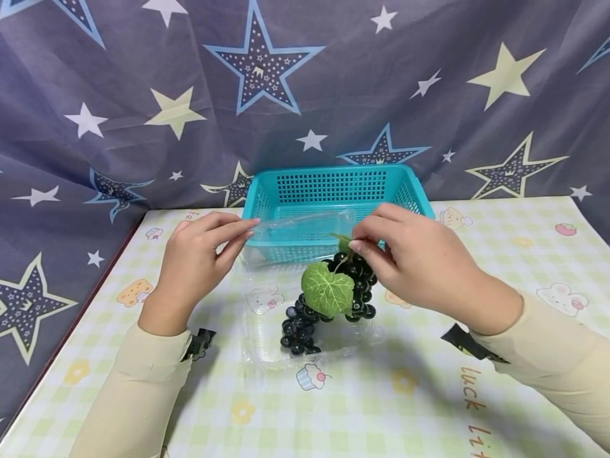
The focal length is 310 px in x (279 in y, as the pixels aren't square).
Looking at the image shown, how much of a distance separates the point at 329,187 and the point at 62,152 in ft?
1.74

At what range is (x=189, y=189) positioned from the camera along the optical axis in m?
0.75

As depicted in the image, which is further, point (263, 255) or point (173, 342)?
point (263, 255)

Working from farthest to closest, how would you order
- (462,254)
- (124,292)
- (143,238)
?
(143,238) → (124,292) → (462,254)

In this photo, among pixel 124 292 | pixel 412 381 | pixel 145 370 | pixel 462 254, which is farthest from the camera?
pixel 124 292

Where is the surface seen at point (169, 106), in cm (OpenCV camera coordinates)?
(-24.7, -24.5, 55.1)

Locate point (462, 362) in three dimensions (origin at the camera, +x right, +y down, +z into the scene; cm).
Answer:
(23.7, 22.3, 47.4)

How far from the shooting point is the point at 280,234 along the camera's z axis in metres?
0.69

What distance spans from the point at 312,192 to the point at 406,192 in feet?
0.71

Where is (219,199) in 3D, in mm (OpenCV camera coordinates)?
(-226, -85, 804)

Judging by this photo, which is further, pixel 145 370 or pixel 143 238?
pixel 143 238

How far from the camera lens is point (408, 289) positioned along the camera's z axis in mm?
299

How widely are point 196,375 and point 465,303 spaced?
16.18 inches

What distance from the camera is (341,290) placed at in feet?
1.20

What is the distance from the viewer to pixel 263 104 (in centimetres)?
54.8

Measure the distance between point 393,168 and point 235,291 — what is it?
0.45 metres

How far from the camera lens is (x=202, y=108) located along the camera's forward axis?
0.59 m

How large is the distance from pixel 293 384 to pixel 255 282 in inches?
8.53

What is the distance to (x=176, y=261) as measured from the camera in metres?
0.37

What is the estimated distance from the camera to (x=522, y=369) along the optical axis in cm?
28.1

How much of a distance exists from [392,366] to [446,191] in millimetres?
453

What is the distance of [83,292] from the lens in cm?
59.2

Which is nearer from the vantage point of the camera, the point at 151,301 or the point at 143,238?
the point at 151,301
